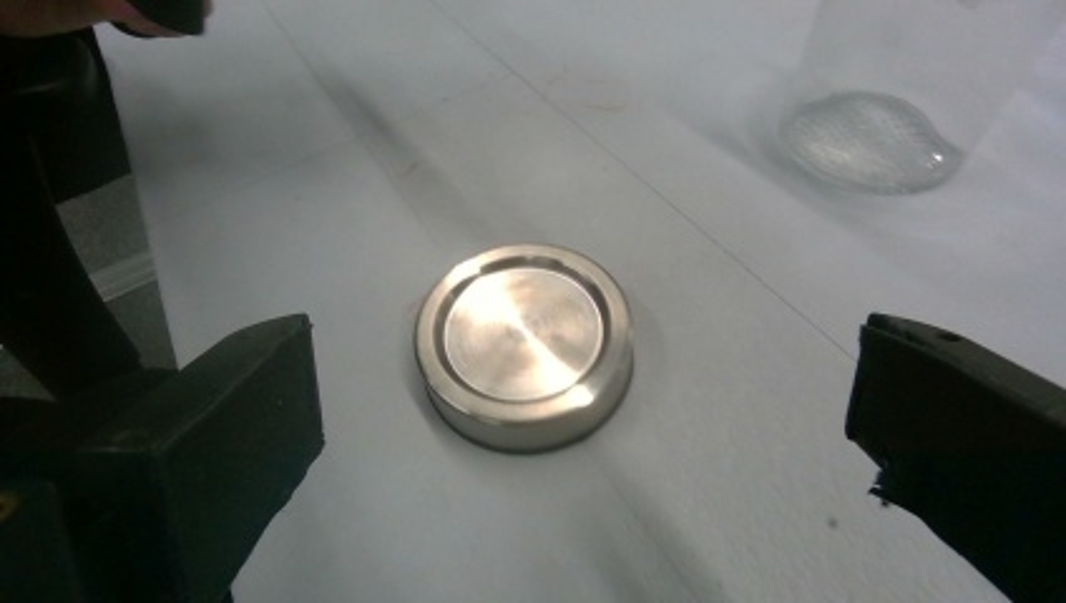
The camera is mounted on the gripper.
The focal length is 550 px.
1. need width of the lid
a: 0.22m b: 0.12m c: 0.07m d: 0.04m
c
2. Can you tell how far the lid is from the camera?
a: 0.09m b: 0.66m c: 0.34m d: 0.18m
d
